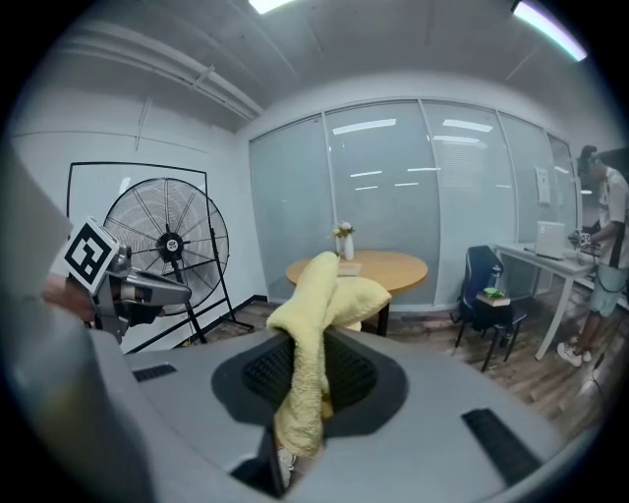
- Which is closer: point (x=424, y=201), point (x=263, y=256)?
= point (x=424, y=201)
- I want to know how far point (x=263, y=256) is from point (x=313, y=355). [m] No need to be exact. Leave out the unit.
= 2.0
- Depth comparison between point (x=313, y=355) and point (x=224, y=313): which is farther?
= point (x=224, y=313)
